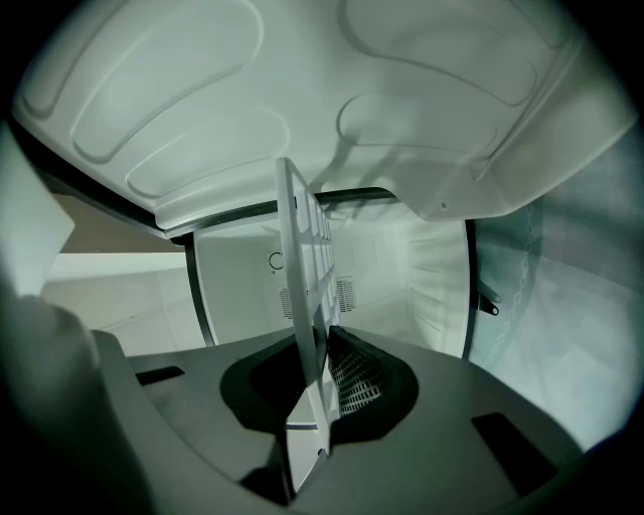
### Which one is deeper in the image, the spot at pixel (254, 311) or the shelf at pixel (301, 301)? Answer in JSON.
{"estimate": "spot at pixel (254, 311)"}

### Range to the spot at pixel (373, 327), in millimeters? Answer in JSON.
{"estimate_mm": 401}

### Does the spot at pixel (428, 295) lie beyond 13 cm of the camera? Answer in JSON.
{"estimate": true}

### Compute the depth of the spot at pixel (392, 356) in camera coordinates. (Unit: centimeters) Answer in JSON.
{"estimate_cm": 6.2}

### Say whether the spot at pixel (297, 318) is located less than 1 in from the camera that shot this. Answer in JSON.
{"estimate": false}

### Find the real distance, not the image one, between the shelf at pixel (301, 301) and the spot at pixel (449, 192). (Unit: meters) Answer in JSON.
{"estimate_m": 0.142}

